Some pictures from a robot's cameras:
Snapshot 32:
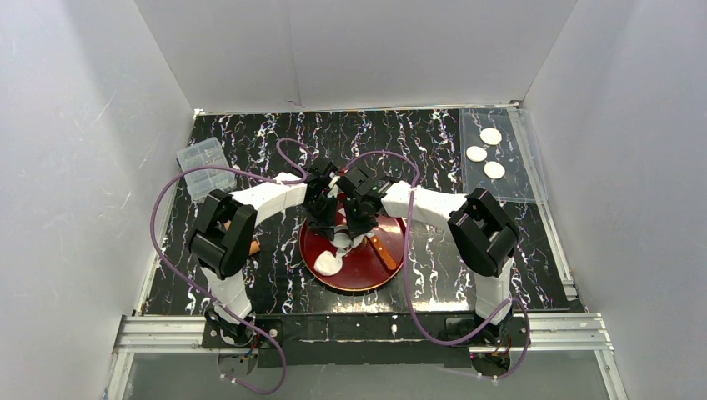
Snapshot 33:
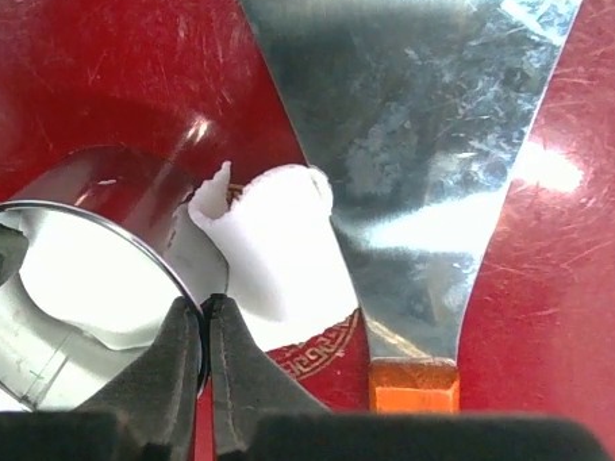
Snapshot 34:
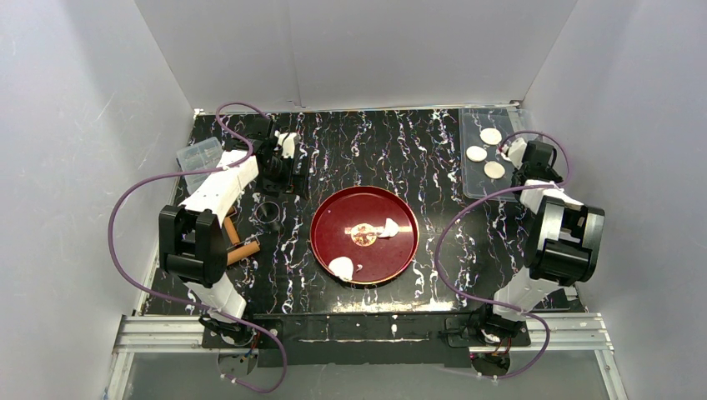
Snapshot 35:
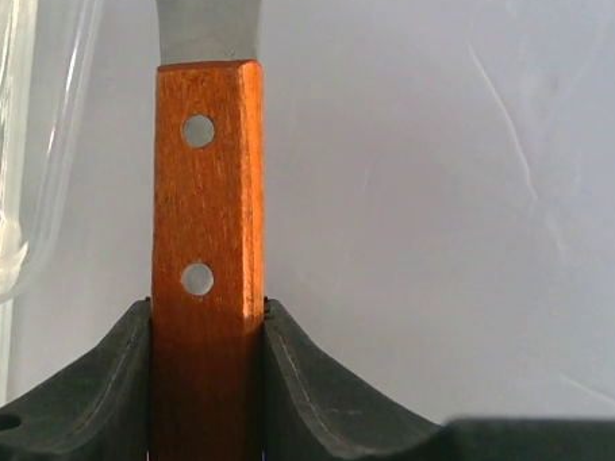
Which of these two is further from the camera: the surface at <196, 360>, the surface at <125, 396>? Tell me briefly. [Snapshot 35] The surface at <196, 360> is further away.
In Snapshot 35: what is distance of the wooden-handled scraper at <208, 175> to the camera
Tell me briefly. The wooden-handled scraper at <208, 175> sits about 11.9 centimeters away.
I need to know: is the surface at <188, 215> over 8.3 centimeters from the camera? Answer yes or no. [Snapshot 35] Yes.
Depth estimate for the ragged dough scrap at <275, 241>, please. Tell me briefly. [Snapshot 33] Its depth is about 14.2 centimeters.
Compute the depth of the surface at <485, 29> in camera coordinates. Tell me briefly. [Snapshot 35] The depth is 14.5 centimeters.
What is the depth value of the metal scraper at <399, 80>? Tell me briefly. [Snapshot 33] The camera is 12.8 centimeters from the metal scraper at <399, 80>.
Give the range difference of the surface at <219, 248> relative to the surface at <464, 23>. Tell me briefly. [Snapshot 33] by 2.1 centimeters
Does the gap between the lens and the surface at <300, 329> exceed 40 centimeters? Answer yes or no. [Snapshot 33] No.
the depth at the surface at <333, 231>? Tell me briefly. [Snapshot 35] Depth: 16.8 centimeters.
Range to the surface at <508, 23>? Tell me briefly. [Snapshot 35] The surface at <508, 23> sits about 14.3 centimeters away.
